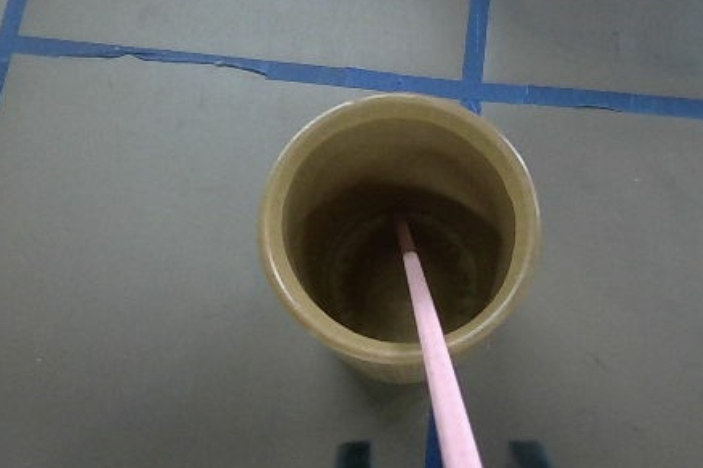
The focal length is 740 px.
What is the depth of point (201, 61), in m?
0.374
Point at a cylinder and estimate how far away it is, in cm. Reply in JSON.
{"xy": [382, 156], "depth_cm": 25.0}
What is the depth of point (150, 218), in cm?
35.4
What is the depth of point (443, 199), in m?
0.285
